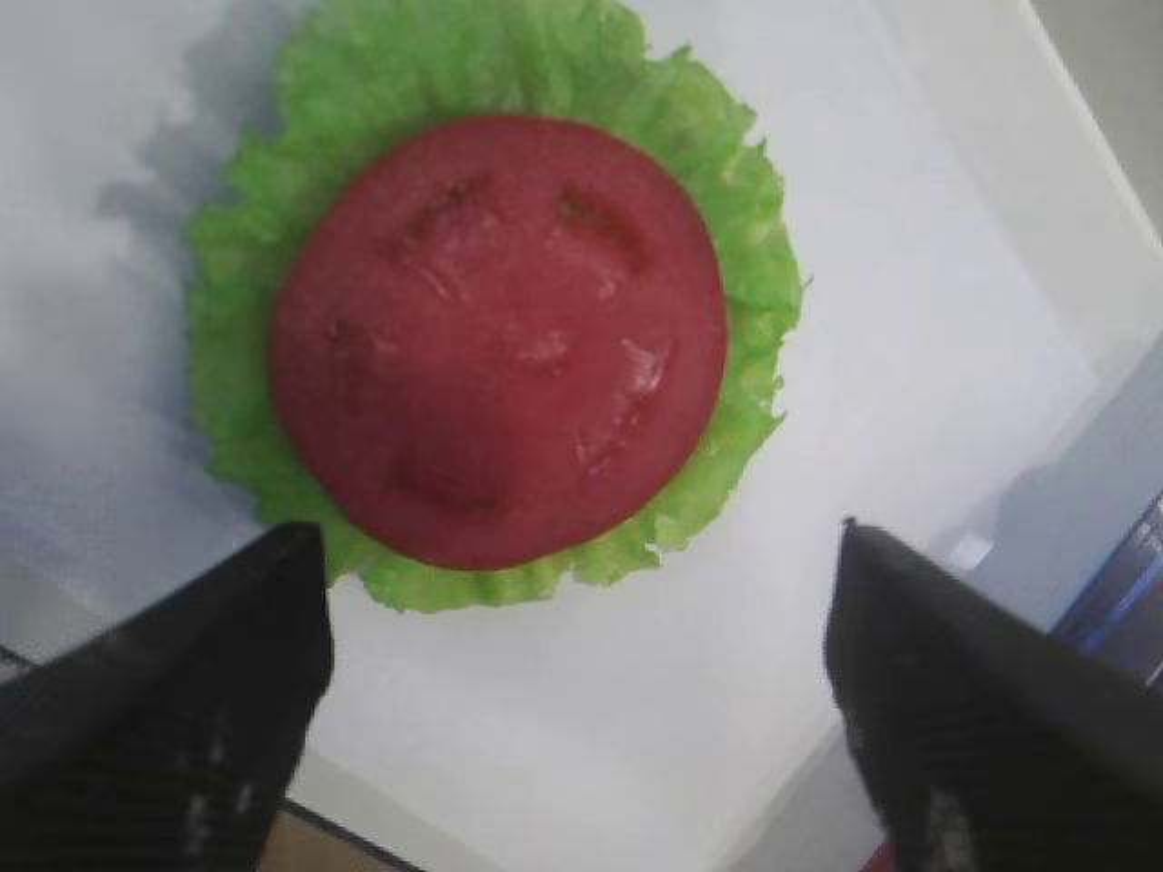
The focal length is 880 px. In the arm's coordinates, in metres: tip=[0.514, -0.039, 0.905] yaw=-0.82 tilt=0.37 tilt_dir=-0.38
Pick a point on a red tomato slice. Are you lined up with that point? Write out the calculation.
Red tomato slice: at (500, 336)
Going straight down, the gripper lands at: (506, 496)
Gap right in the picture ≈ 0.000 m
Gap up in the picture ≈ 0.030 m
Picture right, in the arm's axes = (cos(yaw), sin(yaw)) = (cos(-0.82), sin(-0.82)) = (0.682, -0.731)
Picture up, in the arm's axes = (-sin(yaw), cos(yaw)) = (0.731, 0.682)
Move = gap right × picture right + gap up × picture up = 0.000 × (0.682, -0.731) + 0.030 × (0.731, 0.682) = (0.022, 0.020) m
Goal = tip + move = (0.514, -0.039) + (0.022, 0.020) = (0.536, -0.019) m
Length of the move = √(0.022² + 0.020²) = 0.030 m
Lined up (within 0.02 m)? 0.030 ≥ 0.02, so no
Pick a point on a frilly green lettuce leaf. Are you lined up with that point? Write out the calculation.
Frilly green lettuce leaf: at (237, 364)
Going straight down, the gripper lands at: (506, 496)
Gap right in the picture ≈ -0.043 m
Gap up in the picture ≈ 0.026 m
Picture right, in the arm's axes = (cos(yaw), sin(yaw)) = (cos(-0.82), sin(-0.82)) = (0.682, -0.731)
Picture up, in the arm's axes = (-sin(yaw), cos(yaw)) = (0.731, 0.682)
Move = gap right × picture right + gap up × picture up = -0.043 × (0.682, -0.731) + 0.026 × (0.731, 0.682) = (-0.010, 0.049) m
Goal = tip + move = (0.514, -0.039) + (-0.010, 0.049) = (0.504, 0.010) m
Length of the move = √((-0.010)² + 0.049²) = 0.050 m
Lined up (within 0.02 m)? 0.050 ≥ 0.02, so no
